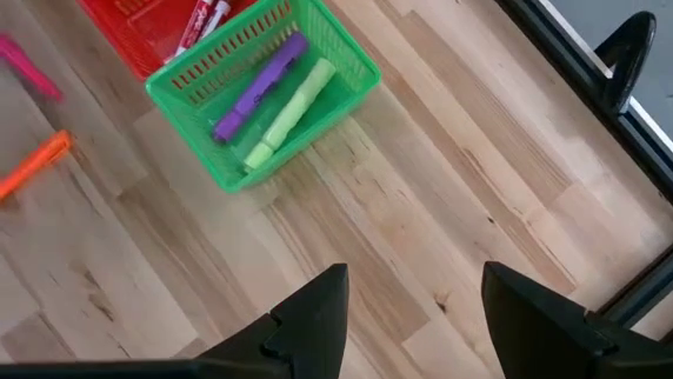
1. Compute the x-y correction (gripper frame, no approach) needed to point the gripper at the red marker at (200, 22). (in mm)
179 left, then 96 up
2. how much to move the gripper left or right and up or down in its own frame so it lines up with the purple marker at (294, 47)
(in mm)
90 left, then 74 up
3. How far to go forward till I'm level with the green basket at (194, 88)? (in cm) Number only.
24.2
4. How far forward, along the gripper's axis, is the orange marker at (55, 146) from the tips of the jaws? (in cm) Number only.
23.3
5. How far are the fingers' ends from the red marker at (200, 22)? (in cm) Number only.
35.4
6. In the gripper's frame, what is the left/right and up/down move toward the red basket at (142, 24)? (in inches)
9.3 left, then 3.8 up
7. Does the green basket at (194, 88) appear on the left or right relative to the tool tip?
left
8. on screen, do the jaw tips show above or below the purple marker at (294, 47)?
below
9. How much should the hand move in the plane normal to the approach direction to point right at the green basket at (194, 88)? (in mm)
171 left, then 40 up
